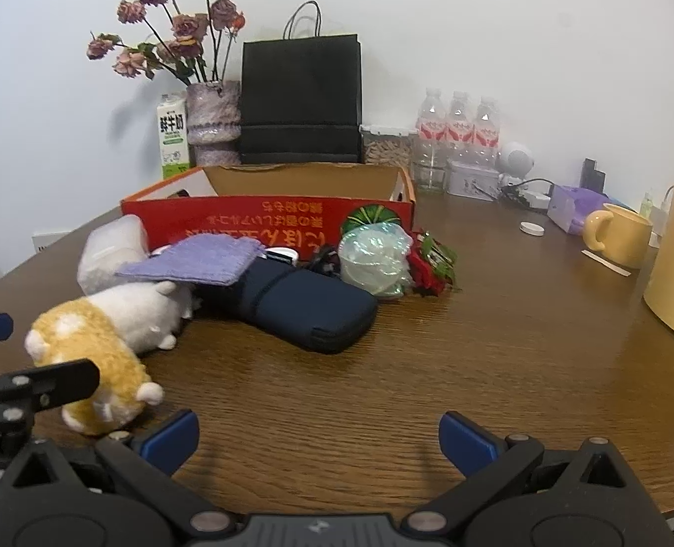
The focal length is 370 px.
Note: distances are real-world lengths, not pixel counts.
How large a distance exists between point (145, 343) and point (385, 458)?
0.180m

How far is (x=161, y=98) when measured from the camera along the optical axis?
2.556ft

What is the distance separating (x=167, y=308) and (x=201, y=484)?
0.448 ft

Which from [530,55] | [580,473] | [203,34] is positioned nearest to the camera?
[580,473]

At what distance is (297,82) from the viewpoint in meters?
0.708

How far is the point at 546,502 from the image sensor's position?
0.167ft

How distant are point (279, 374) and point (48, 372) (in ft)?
0.481

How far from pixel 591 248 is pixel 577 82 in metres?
0.522

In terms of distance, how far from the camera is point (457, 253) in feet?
1.420

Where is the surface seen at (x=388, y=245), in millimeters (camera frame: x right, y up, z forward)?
(41, 23, 294)

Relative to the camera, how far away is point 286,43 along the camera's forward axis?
67.8cm

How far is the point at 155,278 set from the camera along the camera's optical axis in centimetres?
24.5

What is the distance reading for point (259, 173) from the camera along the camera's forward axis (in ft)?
1.920

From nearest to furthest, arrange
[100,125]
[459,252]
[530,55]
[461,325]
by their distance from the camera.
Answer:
[461,325]
[459,252]
[530,55]
[100,125]

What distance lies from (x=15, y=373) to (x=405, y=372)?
0.223m

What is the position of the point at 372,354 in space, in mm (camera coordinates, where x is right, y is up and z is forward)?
(26, -56, 255)

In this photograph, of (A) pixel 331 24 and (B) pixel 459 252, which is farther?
(A) pixel 331 24

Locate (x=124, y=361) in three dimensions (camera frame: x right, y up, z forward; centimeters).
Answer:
(-12.1, -4.7, 18.0)

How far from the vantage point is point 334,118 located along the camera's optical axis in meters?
0.726

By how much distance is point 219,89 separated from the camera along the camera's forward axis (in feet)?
2.369

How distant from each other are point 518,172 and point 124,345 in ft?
2.731

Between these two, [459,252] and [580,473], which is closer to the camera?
[580,473]

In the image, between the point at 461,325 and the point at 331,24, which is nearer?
the point at 461,325
